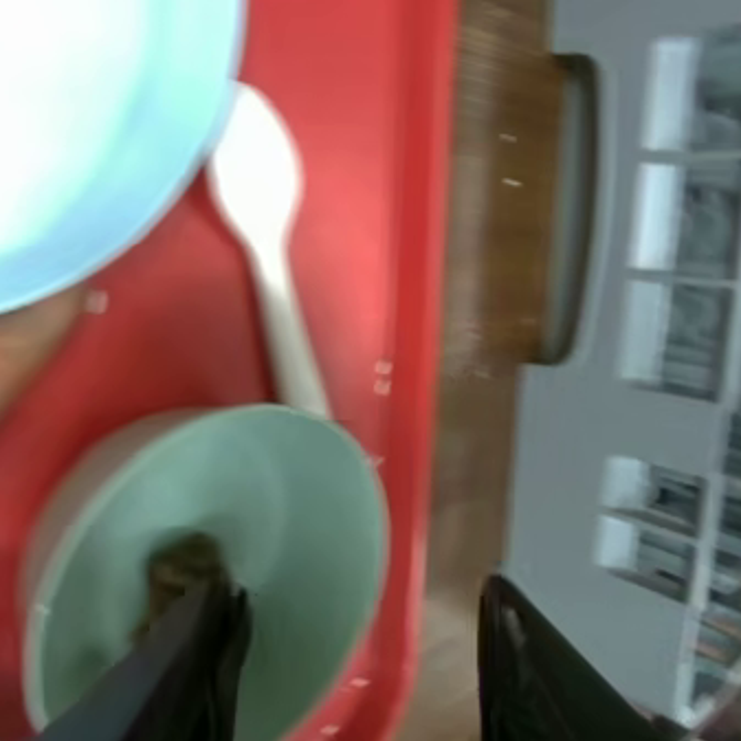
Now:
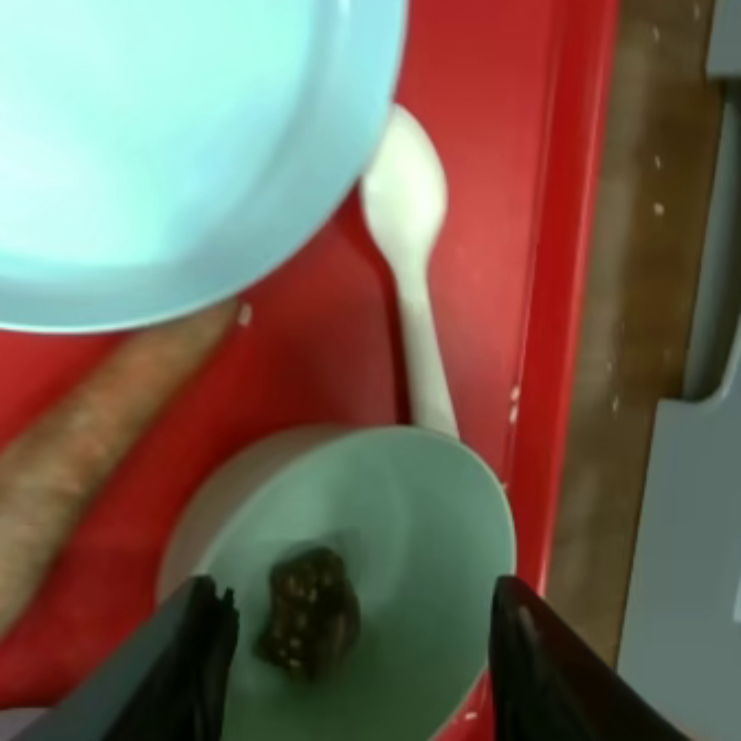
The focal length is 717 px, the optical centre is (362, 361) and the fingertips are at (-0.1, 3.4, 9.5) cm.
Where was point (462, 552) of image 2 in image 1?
[337, 526]
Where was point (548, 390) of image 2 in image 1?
[414, 360]
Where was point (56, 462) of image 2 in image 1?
out of view
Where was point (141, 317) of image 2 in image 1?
out of view
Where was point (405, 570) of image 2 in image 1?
[282, 549]
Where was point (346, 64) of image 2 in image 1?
[184, 46]
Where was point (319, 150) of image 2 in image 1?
[161, 133]
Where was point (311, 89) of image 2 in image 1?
[148, 69]
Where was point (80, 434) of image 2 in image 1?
out of view
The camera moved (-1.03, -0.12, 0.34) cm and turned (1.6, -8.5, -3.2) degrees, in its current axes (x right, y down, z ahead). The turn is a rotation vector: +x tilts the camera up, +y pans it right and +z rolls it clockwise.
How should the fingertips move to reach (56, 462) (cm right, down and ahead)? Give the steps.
Match in image 1: out of view, so can't triangulate
Estimated depth ≈ 17.5 cm
Right of the camera = (x − centre x) × depth ÷ focal length = (56 − 362) × 17.5 ÷ 717 = -7.5 cm
Down from the camera = (y − centre y) × depth ÷ focal length = (462 − 361) × 17.5 ÷ 717 = 2.5 cm
Offset = (right, down, depth) − fingertips = (-7.5, 2.5, 17.5) − (-0.1, 3.4, 9.5) = (-7.4, -0.9, 8.0) cm
Between the fingers? no
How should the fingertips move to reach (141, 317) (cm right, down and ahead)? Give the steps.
Match in image 1: out of view, so can't triangulate
Estimated depth ≈ 18.1 cm
Right of the camera = (x − centre x) × depth ÷ focal length = (141 − 362) × 18.1 ÷ 717 = -5.6 cm
Down from the camera = (y − centre y) × depth ÷ focal length = (317 − 361) × 18.1 ÷ 717 = -1.1 cm
Offset = (right, down, depth) − fingertips = (-5.6, -1.1, 18.1) − (-0.1, 3.4, 9.5) = (-5.5, -4.5, 8.6) cm
Between the fingers? no
